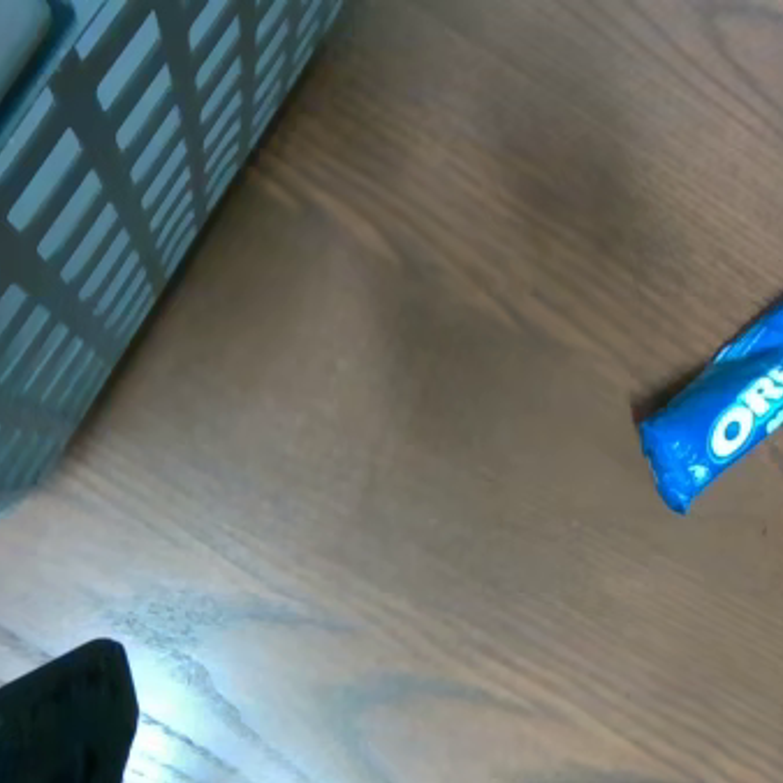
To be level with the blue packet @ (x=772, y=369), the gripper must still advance 12.3 inches.
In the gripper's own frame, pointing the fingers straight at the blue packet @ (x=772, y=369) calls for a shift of 6.2 inches to the right and 3.4 inches down.
